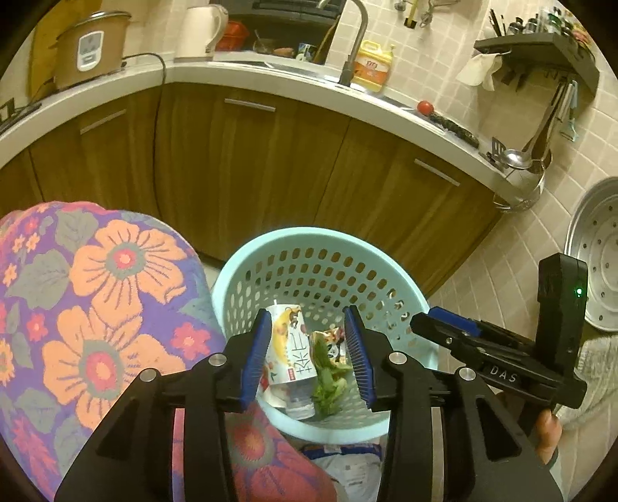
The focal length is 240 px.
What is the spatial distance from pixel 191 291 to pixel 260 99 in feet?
1.714

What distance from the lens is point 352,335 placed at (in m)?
0.106

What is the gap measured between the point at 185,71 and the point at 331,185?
1.757ft

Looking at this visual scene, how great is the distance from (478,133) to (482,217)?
0.470 m

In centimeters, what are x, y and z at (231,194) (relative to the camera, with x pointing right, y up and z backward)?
(-24.5, 19.4, -70.5)

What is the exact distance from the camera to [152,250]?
173 mm

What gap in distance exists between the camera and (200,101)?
50.2cm

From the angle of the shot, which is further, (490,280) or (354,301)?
(490,280)

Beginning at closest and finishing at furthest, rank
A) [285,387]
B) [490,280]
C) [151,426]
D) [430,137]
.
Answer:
[151,426]
[285,387]
[430,137]
[490,280]

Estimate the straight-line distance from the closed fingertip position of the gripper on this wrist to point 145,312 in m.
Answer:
0.116

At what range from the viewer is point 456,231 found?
0.609m

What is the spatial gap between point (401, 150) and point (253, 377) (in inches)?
22.51

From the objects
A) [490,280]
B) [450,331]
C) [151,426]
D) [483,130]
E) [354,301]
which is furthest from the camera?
[483,130]

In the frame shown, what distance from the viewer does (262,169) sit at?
0.625m

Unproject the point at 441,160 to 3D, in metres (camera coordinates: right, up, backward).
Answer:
(0.325, 0.233, -0.486)

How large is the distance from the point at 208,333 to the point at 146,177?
659 millimetres

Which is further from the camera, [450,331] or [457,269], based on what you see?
[457,269]

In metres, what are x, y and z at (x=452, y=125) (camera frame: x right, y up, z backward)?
(0.534, 0.483, -0.668)

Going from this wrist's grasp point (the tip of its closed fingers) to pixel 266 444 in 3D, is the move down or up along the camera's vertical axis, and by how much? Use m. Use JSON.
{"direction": "down", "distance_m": 0.080}

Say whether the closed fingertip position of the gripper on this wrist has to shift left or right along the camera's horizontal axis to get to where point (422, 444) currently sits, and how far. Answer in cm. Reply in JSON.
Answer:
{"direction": "right", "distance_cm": 2.9}

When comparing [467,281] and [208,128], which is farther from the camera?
[467,281]

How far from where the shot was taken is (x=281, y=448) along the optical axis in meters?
0.113

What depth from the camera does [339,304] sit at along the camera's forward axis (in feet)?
1.346

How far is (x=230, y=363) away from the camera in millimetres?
77

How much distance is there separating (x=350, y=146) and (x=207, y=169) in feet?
1.433

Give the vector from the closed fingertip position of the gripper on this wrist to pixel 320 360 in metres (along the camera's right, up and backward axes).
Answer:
(0.020, -0.145, -0.248)

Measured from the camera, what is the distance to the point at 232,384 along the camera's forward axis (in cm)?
6.8
